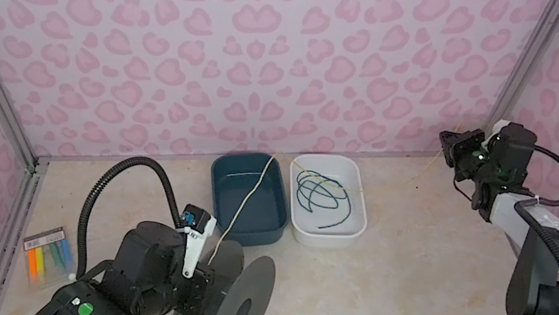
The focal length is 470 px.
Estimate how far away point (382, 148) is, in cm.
125.5
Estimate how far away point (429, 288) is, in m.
0.989
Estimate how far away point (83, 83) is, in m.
1.097
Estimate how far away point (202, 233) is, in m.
0.638
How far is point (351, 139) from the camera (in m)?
1.238
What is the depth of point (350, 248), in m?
1.050
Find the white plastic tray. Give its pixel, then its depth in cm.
(328, 204), 112.0 cm
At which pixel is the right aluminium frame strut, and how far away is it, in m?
(516, 87), 1.078 m
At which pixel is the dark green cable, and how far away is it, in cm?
(347, 193), 115.0 cm
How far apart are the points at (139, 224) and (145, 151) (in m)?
0.737
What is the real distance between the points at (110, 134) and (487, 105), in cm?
94.5
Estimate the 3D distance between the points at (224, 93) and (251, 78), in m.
0.075
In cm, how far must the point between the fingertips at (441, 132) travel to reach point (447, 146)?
10.0
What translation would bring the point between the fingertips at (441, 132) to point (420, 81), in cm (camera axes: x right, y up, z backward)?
-0.6, 13.4, -9.9
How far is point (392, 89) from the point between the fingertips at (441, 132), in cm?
17.7
